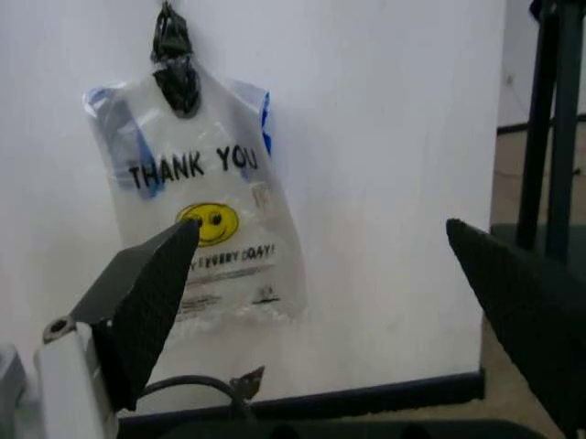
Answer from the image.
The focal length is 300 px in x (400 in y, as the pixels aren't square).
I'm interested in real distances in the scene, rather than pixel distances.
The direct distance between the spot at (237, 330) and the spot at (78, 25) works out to 467 mm.
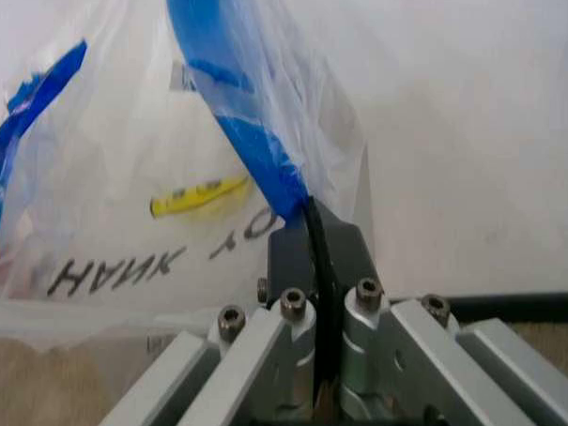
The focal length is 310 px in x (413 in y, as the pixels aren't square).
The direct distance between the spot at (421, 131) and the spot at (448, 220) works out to 133 mm.
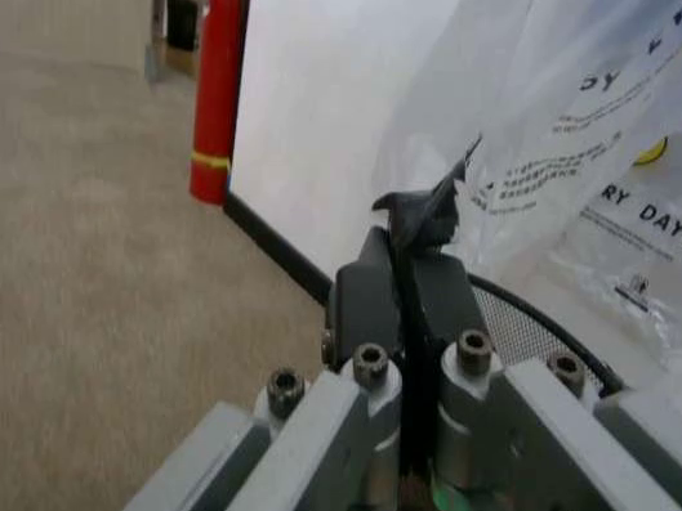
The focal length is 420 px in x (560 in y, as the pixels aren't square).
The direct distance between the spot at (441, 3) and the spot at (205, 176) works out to 682 mm.
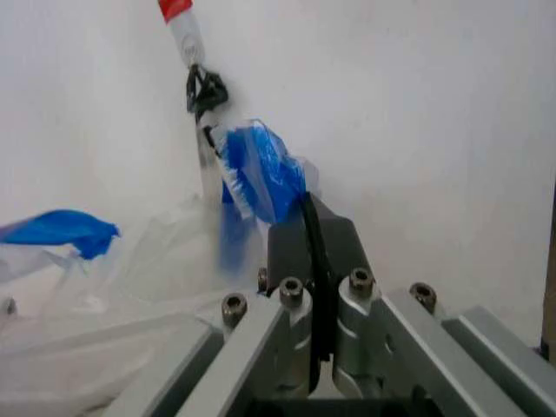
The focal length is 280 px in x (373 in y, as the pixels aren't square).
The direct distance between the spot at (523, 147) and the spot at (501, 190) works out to 57 mm.
